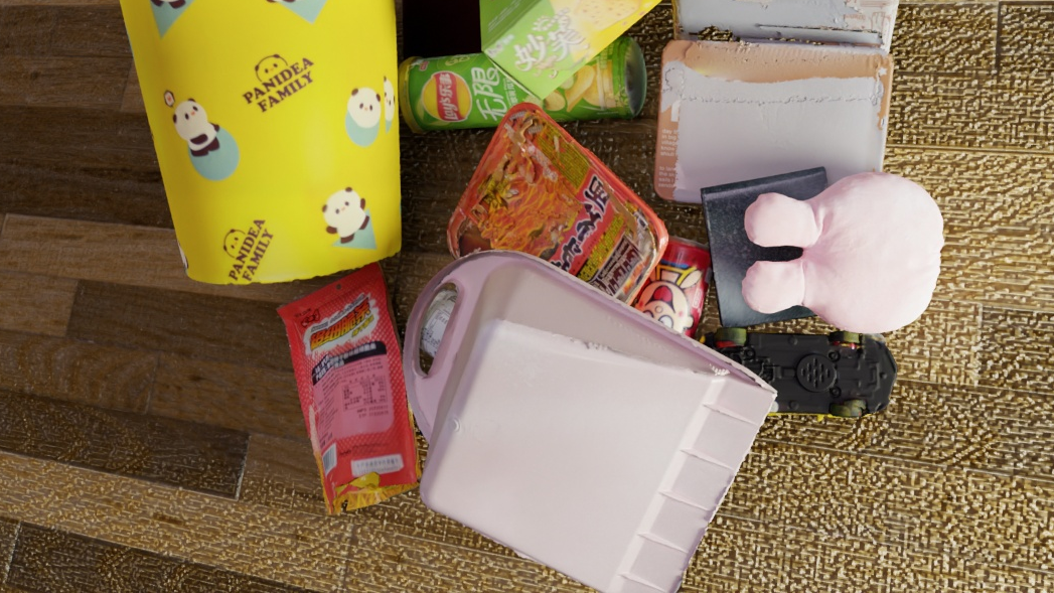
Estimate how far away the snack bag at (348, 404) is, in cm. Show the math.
Edges: (327, 285), (380, 502)
Real span across the view ≈ 19.9 cm
Span in pixels = √((380 − 327)² + (502 − 285)²) = 223 px
Focal length ≈ 920 px
Distance from the camera = focal length × real span / span in pixels = 920 × 19.9 / 223 = 82.1 cm
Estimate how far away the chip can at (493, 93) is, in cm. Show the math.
Edges: (399, 93), (645, 76)
Real span across the view ≈ 22.1 cm
Span in pixels = √((645 − 399)² + (93 − 76)²) = 247 px
Distance from the camera = focal length × real span / span in pixels = 920 × 22.1 / 247 = 82.3 cm
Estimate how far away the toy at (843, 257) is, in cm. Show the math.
Edges: (746, 234), (944, 235)
Real span across the view ≈ 14.6 cm
Span in pixels = √((944 − 746)² + (235 − 234)²) = 198 px
Distance from the camera = focal length × real span / span in pixels = 920 × 14.6 / 198 = 67.8 cm
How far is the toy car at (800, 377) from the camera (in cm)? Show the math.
Edges: (703, 342), (889, 350)
Real span across the view ≈ 14.4 cm
Span in pixels = √((889 − 703)² + (350 − 342)²) = 186 px
Distance from the camera = focal length × real span / span in pixels = 920 × 14.4 / 186 = 71.2 cm
